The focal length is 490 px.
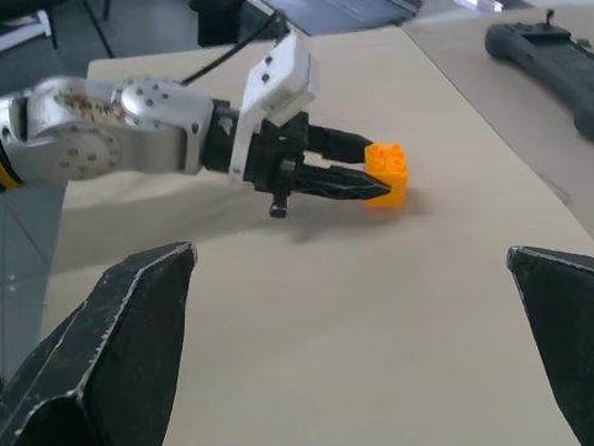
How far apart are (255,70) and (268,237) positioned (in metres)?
0.120

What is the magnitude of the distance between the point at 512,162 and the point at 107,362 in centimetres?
42.9

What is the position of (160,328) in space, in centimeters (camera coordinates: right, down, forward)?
(-2.2, 1.7, 8.1)

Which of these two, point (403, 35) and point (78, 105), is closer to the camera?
point (78, 105)

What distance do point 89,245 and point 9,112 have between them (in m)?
0.110

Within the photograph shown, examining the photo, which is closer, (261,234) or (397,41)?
(261,234)

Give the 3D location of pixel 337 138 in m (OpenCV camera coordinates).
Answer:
(0.032, -0.067, 0.387)

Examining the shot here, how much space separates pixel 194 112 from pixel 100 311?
0.276 m

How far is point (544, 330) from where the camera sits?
0.090 meters

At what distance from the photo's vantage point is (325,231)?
14.58 inches

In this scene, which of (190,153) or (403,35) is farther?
(403,35)

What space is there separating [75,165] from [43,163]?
0.019 m

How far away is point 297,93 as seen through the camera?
0.308 m

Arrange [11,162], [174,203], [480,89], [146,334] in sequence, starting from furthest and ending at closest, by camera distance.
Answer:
[480,89], [174,203], [11,162], [146,334]

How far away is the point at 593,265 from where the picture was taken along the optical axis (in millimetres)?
78

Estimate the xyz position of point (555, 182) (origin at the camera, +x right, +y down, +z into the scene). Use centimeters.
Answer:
(21.9, -3.4, 40.4)

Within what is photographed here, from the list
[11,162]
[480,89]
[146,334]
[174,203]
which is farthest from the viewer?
[480,89]

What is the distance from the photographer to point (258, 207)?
0.391 meters

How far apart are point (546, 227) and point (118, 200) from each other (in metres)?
0.338

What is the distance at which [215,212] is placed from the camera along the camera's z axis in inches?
15.31

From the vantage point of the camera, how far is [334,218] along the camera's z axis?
380 millimetres

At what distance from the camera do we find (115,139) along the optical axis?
0.317m

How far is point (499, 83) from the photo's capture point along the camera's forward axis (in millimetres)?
528
